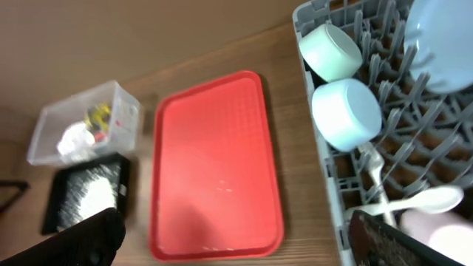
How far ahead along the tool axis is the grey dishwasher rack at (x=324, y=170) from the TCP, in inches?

9.2

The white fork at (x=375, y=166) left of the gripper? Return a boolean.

false

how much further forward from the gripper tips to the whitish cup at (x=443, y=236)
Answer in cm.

12.8

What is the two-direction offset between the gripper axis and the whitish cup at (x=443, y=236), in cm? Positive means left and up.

[-23.9, -15.1]

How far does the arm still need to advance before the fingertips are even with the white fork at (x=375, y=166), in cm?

24.5

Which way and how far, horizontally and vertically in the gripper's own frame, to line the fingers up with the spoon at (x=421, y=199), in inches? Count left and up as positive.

[-9.7, -5.5]

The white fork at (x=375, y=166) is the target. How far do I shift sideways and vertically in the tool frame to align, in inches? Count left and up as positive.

[-8.6, -5.2]

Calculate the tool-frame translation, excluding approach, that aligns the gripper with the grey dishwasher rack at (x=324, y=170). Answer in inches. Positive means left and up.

[-5.3, -5.1]

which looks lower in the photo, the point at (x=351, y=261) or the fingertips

the point at (x=351, y=261)

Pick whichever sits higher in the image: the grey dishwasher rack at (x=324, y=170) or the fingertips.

the grey dishwasher rack at (x=324, y=170)

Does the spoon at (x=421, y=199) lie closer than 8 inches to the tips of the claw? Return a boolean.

false

